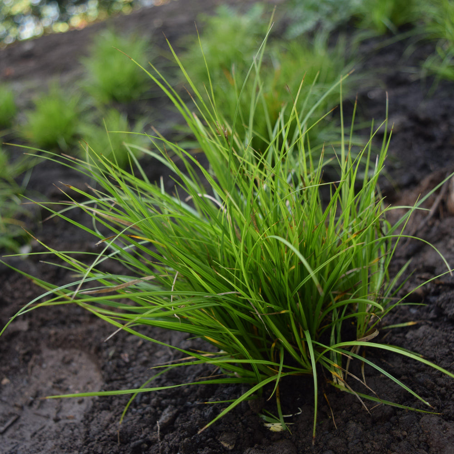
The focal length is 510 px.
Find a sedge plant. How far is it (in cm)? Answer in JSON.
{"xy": [115, 67], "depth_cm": 172.7}
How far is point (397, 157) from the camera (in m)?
1.31
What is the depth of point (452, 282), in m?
1.02
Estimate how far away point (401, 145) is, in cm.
133.7
